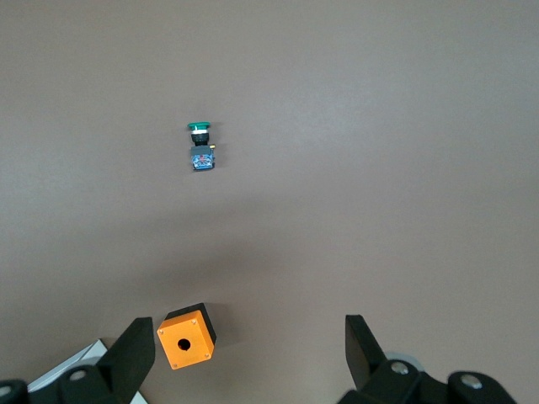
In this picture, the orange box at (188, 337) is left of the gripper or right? The answer is left.
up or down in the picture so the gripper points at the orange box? Down, toward the orange box.
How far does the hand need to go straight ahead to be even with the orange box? Roughly 37.1 cm ahead of the tips.
